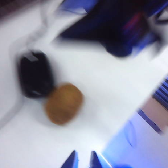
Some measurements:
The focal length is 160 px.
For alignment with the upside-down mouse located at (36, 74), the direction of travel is left.
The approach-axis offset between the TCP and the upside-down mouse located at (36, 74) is 18.9 cm.
